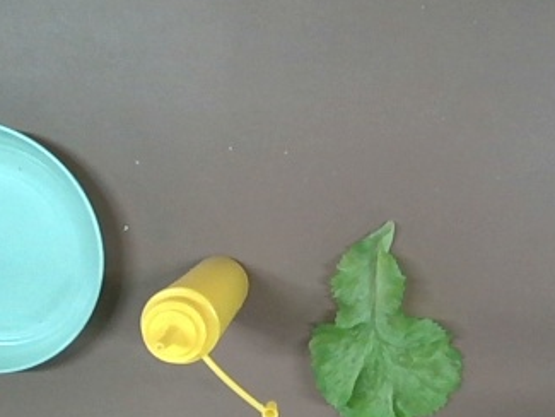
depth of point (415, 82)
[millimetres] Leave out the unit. 506
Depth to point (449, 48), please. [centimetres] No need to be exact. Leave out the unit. 50
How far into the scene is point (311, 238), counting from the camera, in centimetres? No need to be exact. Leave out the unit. 53
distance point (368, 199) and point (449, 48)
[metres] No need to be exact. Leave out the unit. 0.13
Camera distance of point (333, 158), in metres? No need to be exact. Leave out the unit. 0.52
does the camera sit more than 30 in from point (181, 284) no
